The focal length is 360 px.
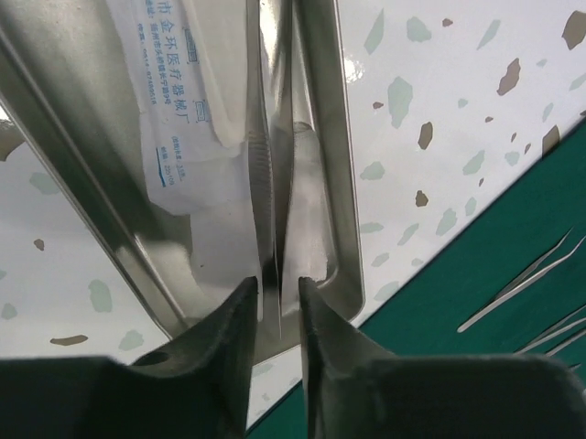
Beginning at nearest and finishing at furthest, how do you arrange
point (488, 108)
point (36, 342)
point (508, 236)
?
point (36, 342), point (488, 108), point (508, 236)

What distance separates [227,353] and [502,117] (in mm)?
182

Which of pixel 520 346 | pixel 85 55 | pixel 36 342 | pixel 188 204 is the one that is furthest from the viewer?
pixel 520 346

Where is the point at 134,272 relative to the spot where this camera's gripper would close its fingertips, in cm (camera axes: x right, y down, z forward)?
(-6.2, -0.3, 0.4)

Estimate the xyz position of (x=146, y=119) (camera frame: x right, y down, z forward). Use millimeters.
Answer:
(-47, -32, 110)

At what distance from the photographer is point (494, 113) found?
18.1 cm

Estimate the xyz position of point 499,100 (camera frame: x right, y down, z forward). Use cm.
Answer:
(10.1, -6.1, 17.7)

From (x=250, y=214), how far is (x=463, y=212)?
141 millimetres

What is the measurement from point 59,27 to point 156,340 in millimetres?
140

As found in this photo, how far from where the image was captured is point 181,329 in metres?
0.179

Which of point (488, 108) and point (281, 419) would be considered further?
point (281, 419)

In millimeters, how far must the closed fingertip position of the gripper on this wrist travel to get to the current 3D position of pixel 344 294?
65

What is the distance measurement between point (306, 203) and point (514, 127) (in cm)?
12.9

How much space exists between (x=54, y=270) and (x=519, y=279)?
31.4cm

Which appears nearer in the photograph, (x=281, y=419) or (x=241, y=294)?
(x=241, y=294)

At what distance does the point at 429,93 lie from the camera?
16.0cm

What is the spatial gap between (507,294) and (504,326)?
0.056 meters

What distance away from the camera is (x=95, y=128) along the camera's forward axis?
11.6cm

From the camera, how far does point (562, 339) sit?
41.4cm

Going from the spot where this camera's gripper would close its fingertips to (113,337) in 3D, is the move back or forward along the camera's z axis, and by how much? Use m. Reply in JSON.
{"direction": "forward", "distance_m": 0.020}

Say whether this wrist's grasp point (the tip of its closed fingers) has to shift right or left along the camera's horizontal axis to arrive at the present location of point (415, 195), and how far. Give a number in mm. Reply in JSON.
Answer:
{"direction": "right", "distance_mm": 71}

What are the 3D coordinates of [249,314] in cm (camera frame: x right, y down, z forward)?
(-1.4, 2.6, 10.1)

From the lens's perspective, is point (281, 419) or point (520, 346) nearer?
point (281, 419)

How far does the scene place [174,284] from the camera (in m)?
0.164

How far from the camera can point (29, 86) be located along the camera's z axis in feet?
0.340

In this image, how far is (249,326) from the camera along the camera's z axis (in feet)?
0.304

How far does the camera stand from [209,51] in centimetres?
10.7
